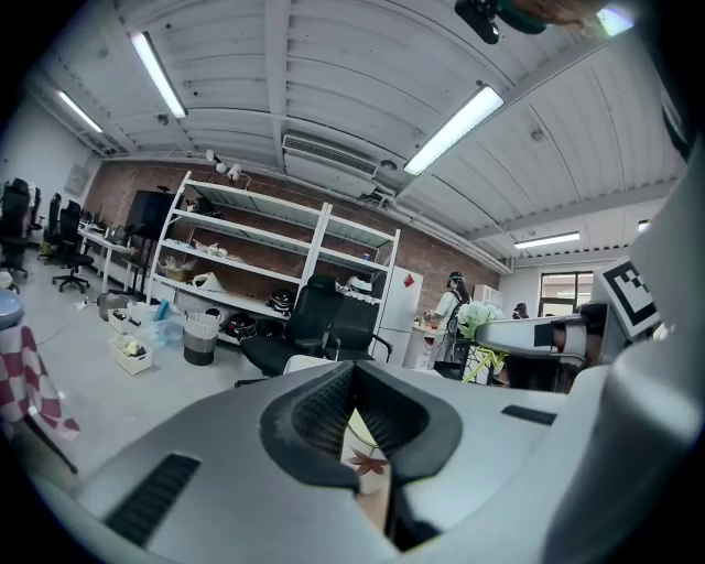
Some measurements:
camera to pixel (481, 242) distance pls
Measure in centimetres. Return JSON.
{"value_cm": 323.2}
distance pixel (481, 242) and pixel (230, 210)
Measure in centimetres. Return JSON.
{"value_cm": 495.4}
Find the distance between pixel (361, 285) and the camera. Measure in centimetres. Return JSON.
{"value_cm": 202.5}
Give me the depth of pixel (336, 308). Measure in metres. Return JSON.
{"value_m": 1.389}
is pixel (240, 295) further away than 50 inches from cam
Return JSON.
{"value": true}
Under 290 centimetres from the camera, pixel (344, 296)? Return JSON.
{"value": true}
